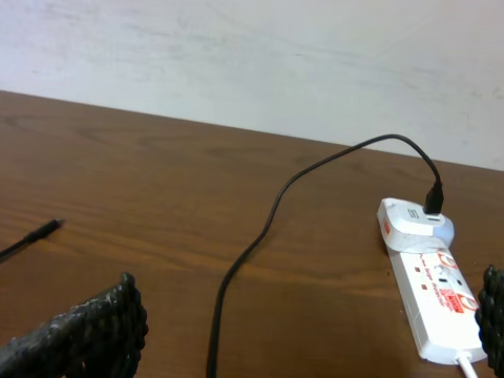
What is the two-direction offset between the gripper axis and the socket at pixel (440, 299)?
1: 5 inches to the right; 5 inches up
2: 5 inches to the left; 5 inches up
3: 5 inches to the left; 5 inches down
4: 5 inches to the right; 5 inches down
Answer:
4
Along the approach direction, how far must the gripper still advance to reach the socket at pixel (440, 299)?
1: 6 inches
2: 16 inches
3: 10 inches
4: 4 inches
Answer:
1
